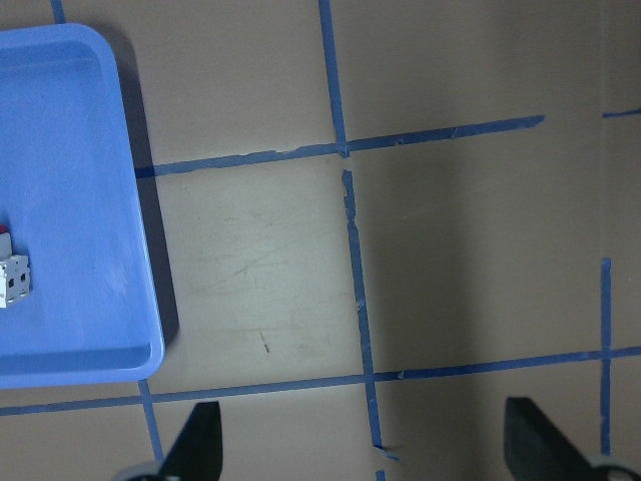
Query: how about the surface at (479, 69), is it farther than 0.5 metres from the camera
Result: no
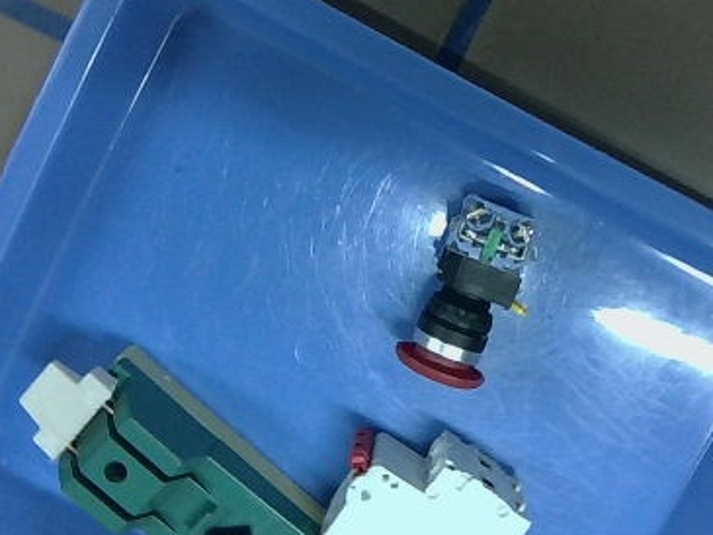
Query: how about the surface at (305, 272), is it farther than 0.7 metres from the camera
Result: no
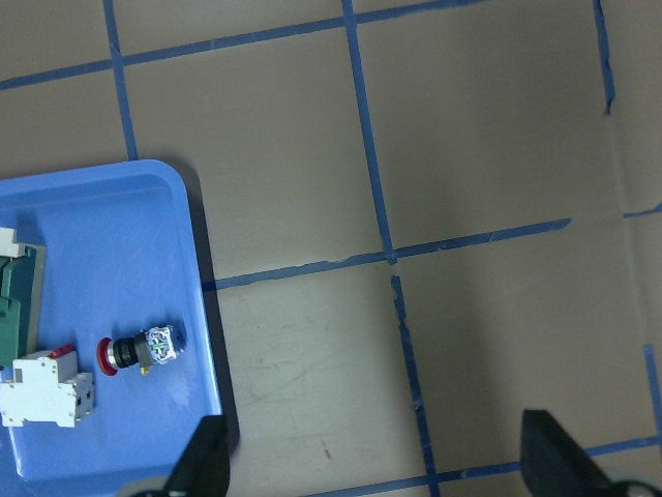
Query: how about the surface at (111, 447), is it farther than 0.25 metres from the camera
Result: yes
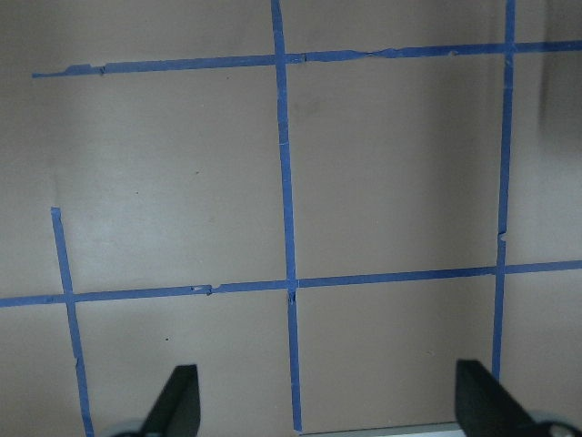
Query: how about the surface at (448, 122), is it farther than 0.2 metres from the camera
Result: yes
